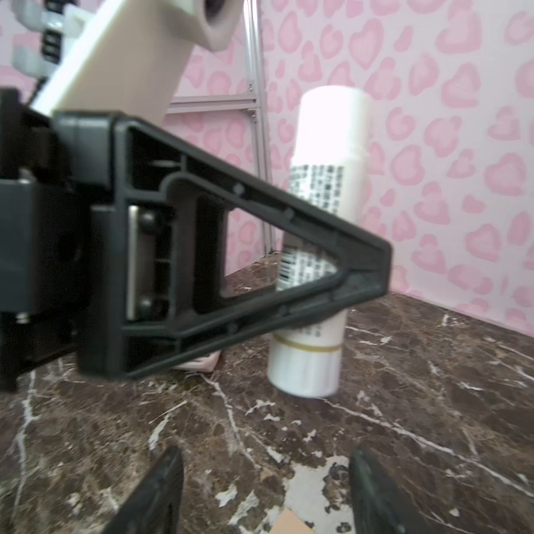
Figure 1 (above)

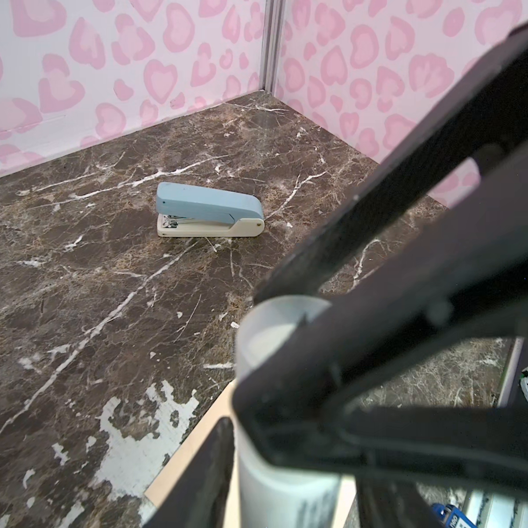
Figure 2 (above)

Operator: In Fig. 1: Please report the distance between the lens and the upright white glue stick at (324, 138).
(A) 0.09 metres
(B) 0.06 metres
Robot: (A) 0.09 metres
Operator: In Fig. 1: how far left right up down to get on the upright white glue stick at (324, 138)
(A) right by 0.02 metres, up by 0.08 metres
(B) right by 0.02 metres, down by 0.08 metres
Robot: (A) right by 0.02 metres, up by 0.08 metres
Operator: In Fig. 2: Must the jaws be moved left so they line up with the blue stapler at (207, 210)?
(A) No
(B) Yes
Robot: (B) Yes
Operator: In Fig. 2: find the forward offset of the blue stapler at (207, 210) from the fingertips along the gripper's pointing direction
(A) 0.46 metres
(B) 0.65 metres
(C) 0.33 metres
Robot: (C) 0.33 metres
